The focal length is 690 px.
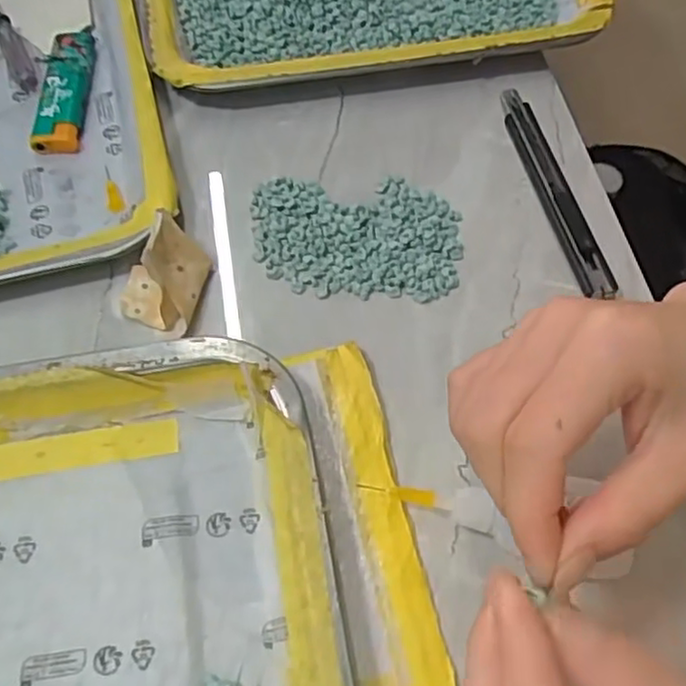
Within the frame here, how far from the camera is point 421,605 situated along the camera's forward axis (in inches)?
10.38

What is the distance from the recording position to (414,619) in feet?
0.856

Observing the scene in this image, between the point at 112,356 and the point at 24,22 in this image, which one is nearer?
the point at 112,356

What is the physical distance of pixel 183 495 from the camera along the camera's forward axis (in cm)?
27.9

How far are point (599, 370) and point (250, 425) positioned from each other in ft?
0.501

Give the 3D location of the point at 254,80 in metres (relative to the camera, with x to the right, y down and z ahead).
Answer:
(-0.048, -0.142, 0.374)

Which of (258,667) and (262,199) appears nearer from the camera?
(258,667)

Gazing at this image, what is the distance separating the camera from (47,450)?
0.947 ft

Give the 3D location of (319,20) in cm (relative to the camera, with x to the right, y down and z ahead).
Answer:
(-1.4, -19.0, 40.7)

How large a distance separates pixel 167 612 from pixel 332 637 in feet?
0.212

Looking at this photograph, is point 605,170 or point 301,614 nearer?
point 301,614

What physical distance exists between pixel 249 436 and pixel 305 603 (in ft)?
0.240

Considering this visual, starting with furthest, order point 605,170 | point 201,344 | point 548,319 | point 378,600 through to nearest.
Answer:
point 605,170, point 201,344, point 378,600, point 548,319

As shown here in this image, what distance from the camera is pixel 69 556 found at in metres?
0.267

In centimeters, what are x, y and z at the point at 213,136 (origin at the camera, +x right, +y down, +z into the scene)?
(-7.1, -11.3, 37.9)

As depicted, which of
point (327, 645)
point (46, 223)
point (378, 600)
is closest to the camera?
point (327, 645)

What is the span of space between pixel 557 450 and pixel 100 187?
275 millimetres

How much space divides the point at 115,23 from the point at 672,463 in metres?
0.375

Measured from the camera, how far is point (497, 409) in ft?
0.656

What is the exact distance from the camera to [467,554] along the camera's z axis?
0.901 feet

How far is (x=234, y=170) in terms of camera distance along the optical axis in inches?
14.24

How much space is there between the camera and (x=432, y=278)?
12.99 inches

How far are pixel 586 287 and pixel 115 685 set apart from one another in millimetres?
259
